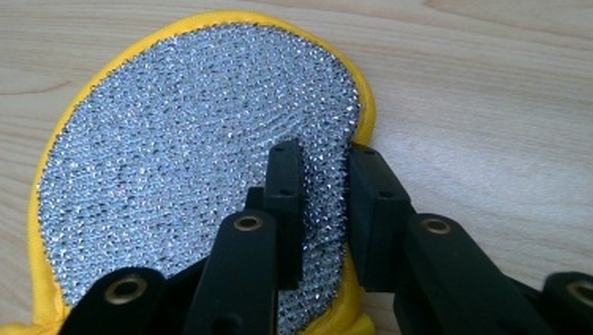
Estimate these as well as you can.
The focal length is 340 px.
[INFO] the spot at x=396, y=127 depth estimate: 0.125 m
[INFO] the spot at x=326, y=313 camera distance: 0.085 m
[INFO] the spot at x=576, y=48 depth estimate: 0.120 m
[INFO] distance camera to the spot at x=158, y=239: 0.097 m
